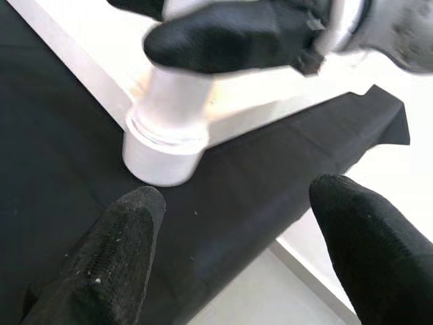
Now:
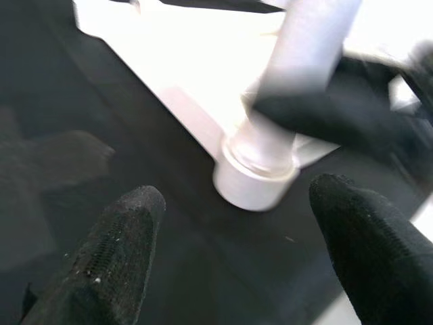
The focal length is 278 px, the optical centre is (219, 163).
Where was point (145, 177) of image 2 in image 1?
[42, 145]
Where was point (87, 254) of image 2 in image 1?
on the gripper
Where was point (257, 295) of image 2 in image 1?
[157, 267]
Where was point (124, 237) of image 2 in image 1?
on the gripper
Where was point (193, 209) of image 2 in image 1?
[95, 181]
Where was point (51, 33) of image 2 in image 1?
out of view
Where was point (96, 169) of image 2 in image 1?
out of view
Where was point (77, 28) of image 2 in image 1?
out of view
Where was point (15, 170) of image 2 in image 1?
out of view
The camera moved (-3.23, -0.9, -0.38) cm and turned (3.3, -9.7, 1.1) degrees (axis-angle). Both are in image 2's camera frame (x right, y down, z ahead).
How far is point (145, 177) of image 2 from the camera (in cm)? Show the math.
In image 1: (42, 145)
Lens distortion: small
Corrected for the turn = (42, 145) rotated by (-3.3, 9.7, -1.1) degrees = (102, 165)
Shift in x = 102 − 145 = -43 px
Pixels from centre = 102 − 219 = -117 px
Depth = (focal length × move right − pixels from centre × move ahead) / shift = (278 × (-3.23) − (-117) × (-0.38)) / (-43) = (-897.94 − 44.46) / (-43) = -942.4 / (-43) = 21.9 cm
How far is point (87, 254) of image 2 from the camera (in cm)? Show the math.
In image 1: it moves with the camera, so can't triangulate
Estimated depth ≈ 6.2 cm
